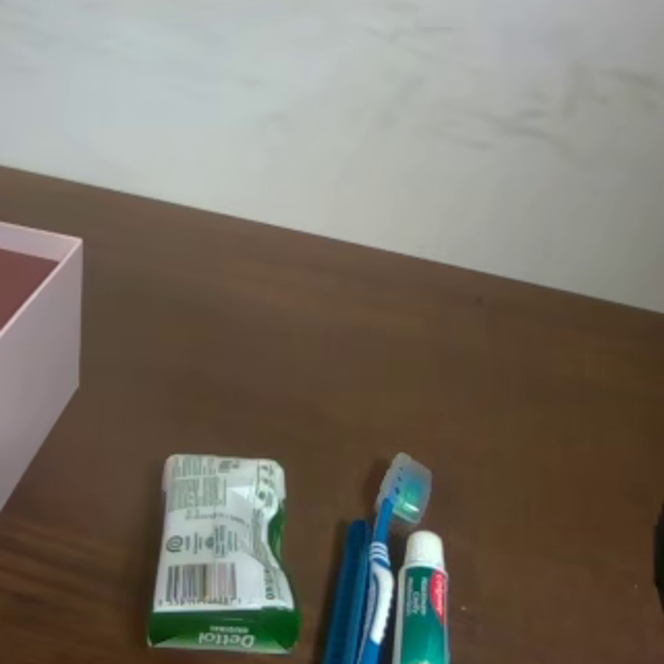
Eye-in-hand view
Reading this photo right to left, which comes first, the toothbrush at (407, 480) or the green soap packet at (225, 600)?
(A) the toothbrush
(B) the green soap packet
(A)
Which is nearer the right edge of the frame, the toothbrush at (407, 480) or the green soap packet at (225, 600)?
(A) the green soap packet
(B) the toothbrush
(B)
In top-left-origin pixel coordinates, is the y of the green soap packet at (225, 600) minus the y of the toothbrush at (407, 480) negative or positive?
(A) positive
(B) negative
(A)
